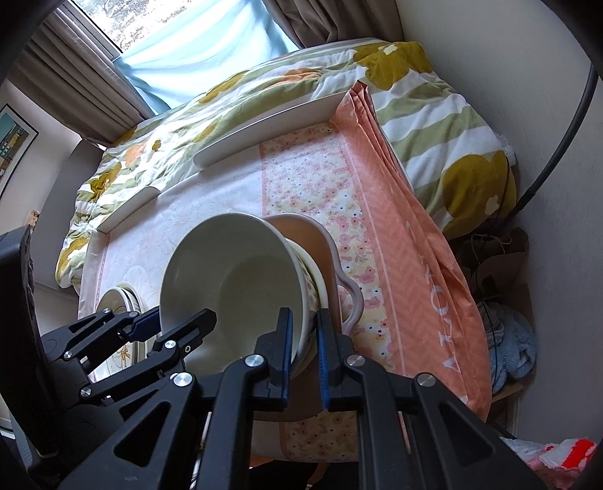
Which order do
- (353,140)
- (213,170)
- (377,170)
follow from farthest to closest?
(213,170), (353,140), (377,170)

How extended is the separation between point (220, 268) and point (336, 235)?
0.118 m

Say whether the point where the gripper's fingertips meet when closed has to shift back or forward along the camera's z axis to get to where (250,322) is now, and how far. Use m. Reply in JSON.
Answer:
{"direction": "forward", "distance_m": 0.023}

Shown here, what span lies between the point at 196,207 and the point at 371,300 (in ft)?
0.904

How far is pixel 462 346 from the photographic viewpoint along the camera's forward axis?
0.429 ft

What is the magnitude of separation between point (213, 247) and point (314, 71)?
91.7cm

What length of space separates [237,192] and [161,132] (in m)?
1.052

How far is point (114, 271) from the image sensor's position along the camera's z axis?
0.363 meters

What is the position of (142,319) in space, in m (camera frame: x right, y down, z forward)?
(-0.106, 0.041, 0.123)

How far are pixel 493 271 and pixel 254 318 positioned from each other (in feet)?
2.375

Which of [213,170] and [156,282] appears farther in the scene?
[213,170]

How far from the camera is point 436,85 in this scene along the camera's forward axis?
420 millimetres

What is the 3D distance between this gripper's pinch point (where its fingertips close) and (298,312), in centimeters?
1.4

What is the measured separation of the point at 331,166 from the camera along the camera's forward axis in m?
0.259

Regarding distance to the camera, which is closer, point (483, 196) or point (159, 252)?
point (159, 252)

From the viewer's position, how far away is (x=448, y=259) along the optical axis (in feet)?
0.478

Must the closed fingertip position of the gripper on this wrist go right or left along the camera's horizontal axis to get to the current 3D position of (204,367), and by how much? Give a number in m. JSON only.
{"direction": "left", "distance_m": 0.067}

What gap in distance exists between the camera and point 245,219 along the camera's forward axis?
0.124 metres

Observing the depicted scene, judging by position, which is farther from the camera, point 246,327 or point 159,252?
point 159,252

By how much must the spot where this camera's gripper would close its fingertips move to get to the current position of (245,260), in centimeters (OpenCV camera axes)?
(-3.9, -3.5, 2.4)

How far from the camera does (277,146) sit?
30.1cm

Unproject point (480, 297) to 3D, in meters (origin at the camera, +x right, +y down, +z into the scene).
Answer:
(0.594, 0.132, 0.595)

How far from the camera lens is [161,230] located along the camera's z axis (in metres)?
0.331

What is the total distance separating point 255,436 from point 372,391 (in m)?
0.182

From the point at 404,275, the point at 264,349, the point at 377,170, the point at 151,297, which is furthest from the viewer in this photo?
the point at 151,297

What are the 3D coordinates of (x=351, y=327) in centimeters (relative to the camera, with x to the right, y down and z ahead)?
(2.9, 4.1, 13.1)

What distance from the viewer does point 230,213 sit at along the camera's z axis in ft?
0.409
